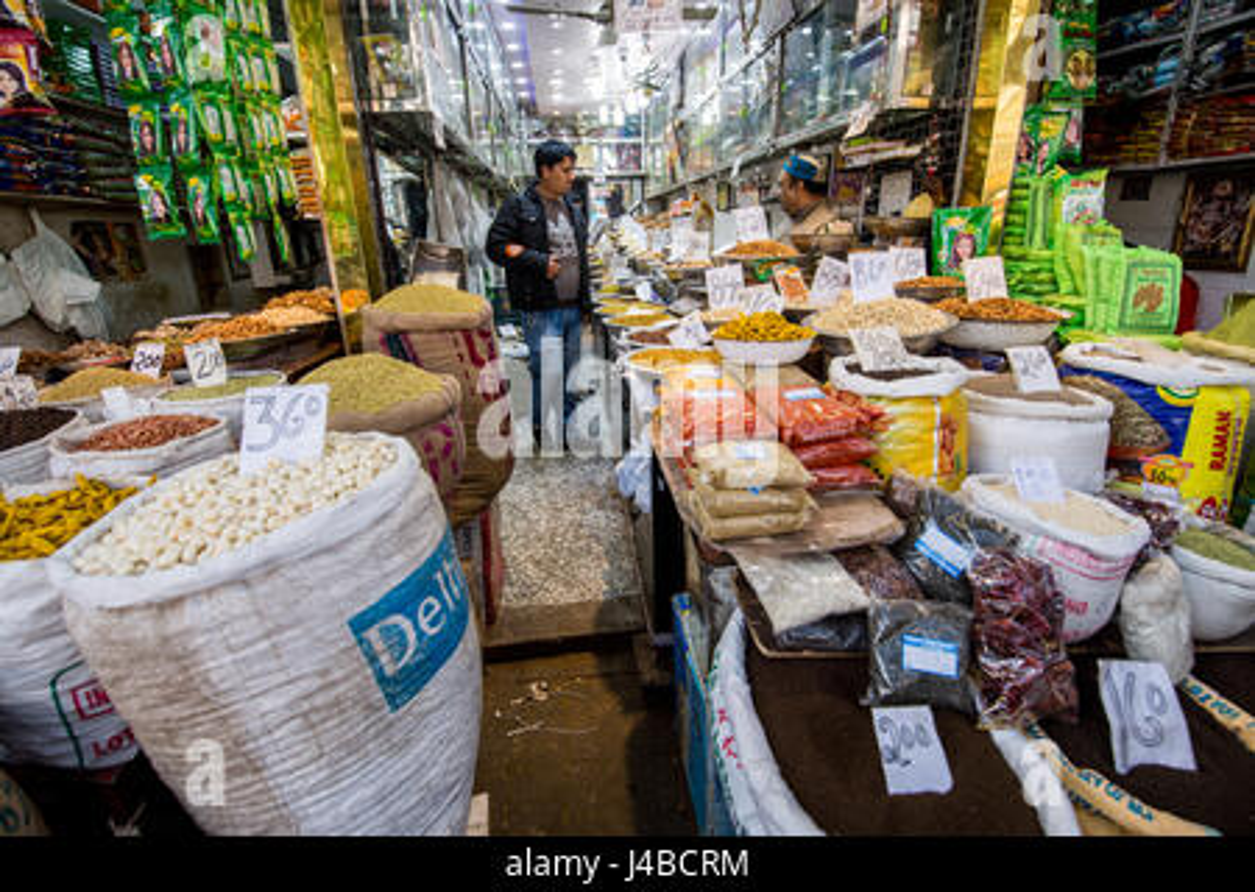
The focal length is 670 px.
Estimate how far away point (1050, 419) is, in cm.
147.3
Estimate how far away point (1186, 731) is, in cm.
108.9
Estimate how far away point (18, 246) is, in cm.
287.8
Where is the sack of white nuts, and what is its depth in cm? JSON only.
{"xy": [291, 639], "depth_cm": 96.6}
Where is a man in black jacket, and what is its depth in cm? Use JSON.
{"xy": [545, 263], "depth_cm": 364.4}
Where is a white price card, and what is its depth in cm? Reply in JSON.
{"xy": [1144, 717], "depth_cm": 110.0}
